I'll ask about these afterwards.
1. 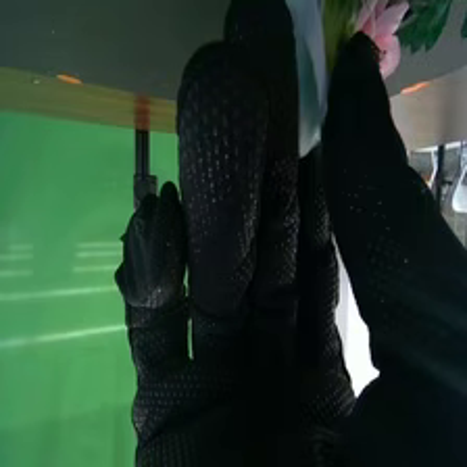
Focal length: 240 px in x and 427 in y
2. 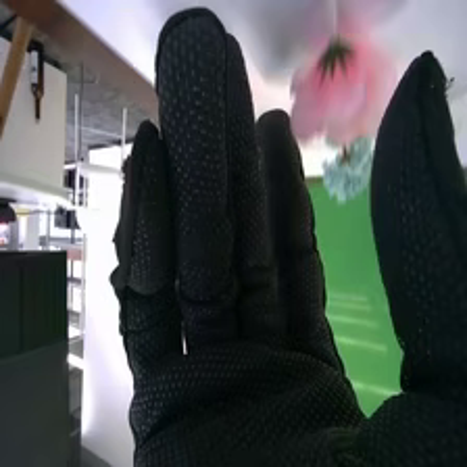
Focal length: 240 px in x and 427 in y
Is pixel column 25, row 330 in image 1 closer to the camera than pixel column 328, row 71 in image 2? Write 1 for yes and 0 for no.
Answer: 0
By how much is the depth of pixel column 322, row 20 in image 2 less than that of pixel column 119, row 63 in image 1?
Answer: 8.7 cm
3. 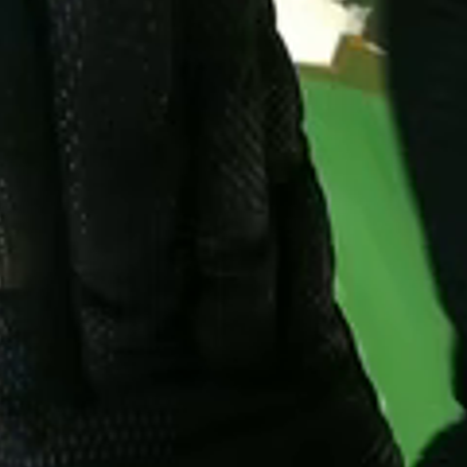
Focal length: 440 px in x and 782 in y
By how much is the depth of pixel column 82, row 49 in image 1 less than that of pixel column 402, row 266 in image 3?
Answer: 97.8 cm
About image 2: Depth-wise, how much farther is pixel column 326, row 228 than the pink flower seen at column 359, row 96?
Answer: 107.1 cm
